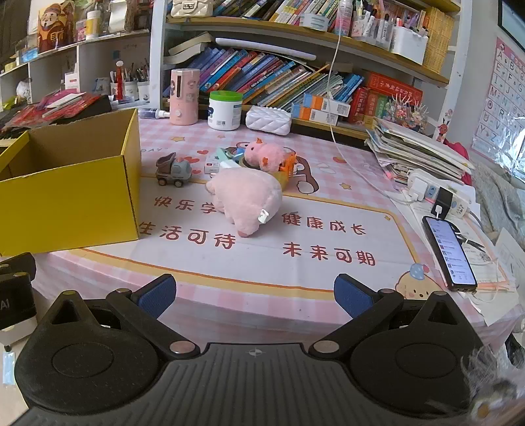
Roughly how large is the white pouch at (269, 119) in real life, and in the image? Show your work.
True span ≈ 12.4 cm
Edges: (245, 115), (291, 124)
Span in pixels = √((291 − 245)² + (124 − 115)²) = 47 px
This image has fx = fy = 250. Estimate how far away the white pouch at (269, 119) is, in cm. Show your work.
Distance from the camera = focal length × true span ÷ span in pixels = 250 × 12.4 ÷ 47 = 66.0 cm
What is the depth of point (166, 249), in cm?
28.4
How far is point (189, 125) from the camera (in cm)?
63.6
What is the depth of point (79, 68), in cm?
65.2
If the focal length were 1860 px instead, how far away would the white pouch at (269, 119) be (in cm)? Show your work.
Distance from the camera = focal length × true span ÷ span in pixels = 1860 × 12.4 ÷ 47 = 490.7 cm
